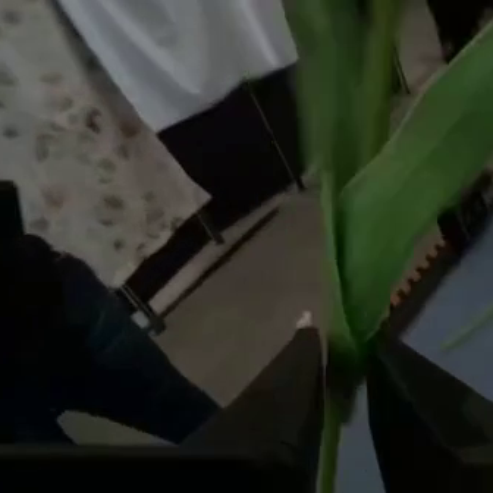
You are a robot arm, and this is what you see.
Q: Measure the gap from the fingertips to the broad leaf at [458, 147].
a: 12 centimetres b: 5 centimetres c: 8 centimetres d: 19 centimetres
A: b: 5 centimetres
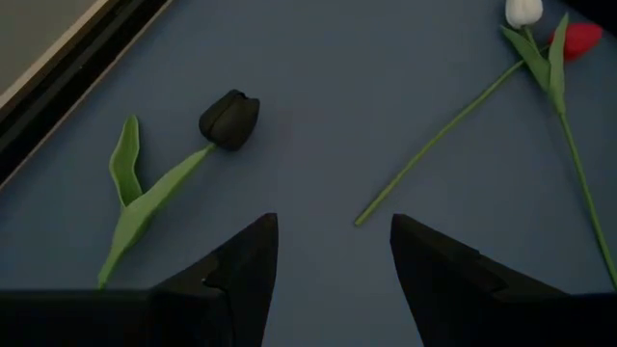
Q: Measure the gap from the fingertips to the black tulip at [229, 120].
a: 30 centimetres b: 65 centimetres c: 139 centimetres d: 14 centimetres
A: d: 14 centimetres
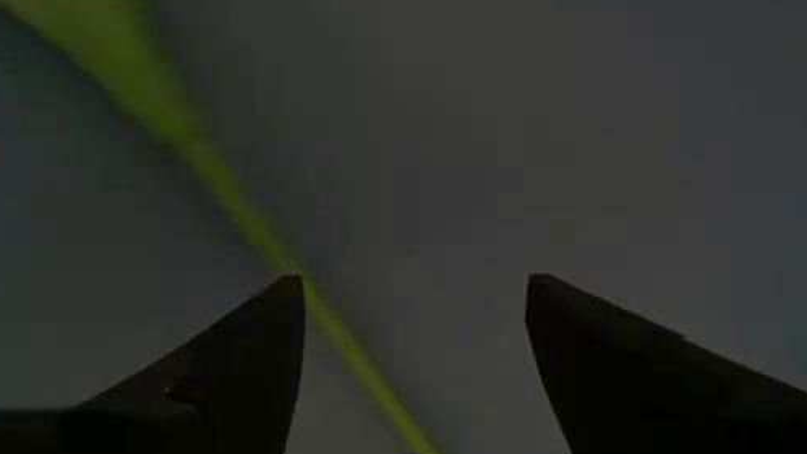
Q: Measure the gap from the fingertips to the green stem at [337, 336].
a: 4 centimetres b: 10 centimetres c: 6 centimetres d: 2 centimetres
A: a: 4 centimetres
